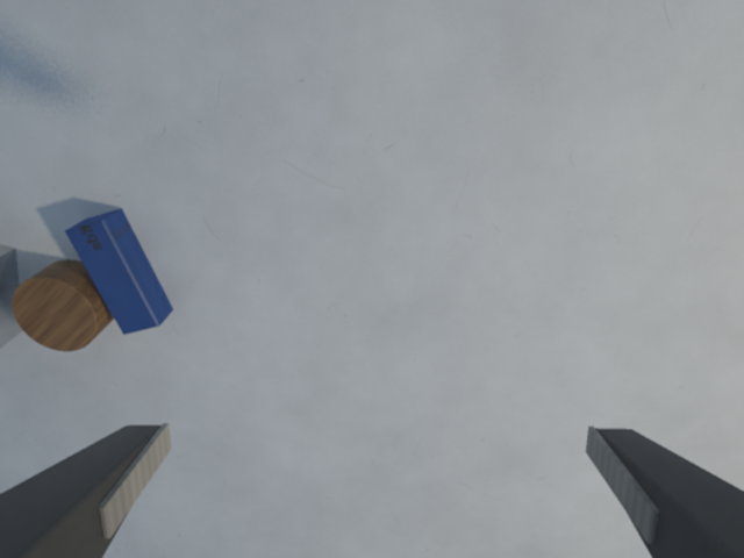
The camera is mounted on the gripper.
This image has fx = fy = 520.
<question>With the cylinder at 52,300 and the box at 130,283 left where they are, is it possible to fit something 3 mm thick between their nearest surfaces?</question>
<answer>yes</answer>
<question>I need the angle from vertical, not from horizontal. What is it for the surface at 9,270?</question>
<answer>~0 degrees</answer>
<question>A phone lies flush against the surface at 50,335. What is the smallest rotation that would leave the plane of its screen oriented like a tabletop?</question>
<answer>~0 degrees</answer>
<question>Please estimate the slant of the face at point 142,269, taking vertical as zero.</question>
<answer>~0 degrees</answer>
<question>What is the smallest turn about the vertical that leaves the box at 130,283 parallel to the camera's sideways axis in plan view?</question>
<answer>~74 degrees</answer>
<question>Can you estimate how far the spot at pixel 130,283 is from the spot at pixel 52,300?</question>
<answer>~39 mm</answer>
